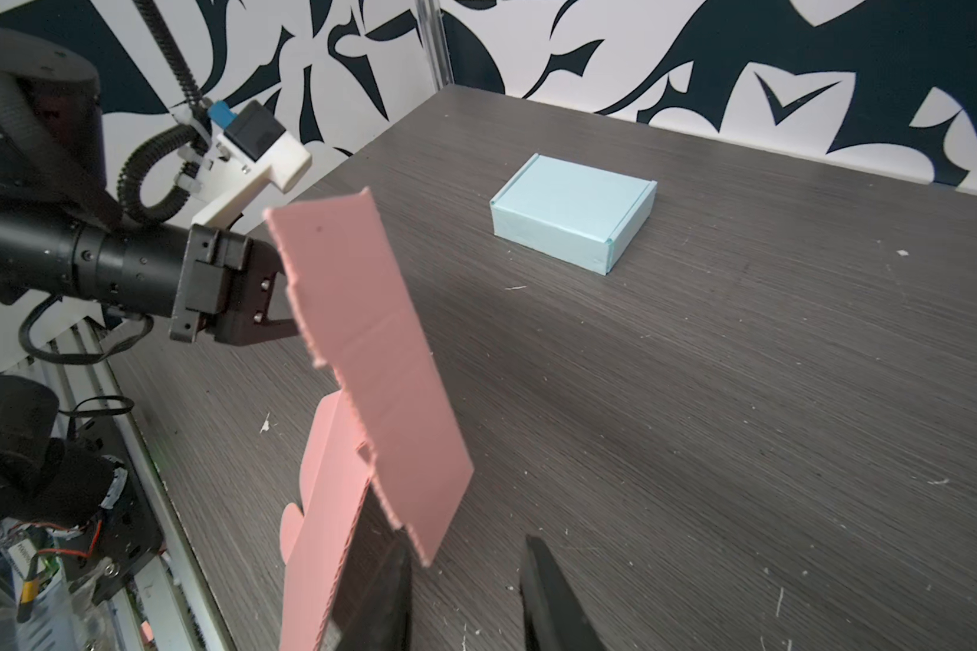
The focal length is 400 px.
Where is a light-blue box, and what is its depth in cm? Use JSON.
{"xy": [574, 211], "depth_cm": 42.6}
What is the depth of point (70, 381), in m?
0.502
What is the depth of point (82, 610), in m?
0.323
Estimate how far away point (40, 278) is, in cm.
22.5
